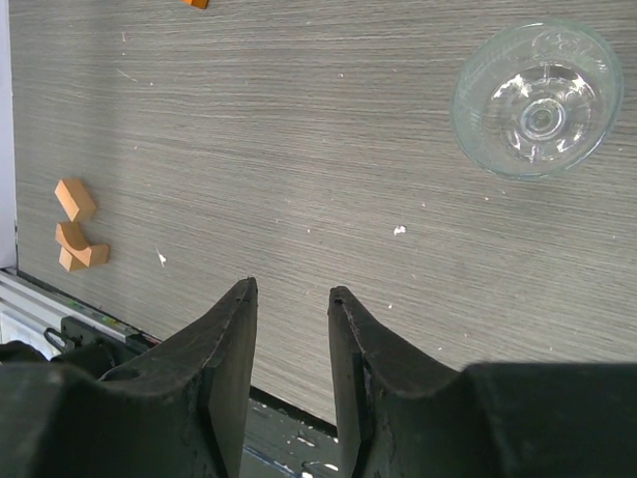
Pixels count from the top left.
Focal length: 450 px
relative depth the spot at [261, 78] wrt the spot at [344, 392] (cm): 30
camera range to the spot at [451, 83] (cm): 32
relative depth the spot at [24, 108] wrt the spot at [62, 383] (cm): 56
distance from camera to the spot at [565, 195] (cm): 29
point-to-point distance the spot at [451, 83]–the spot at [62, 383] (cm): 33
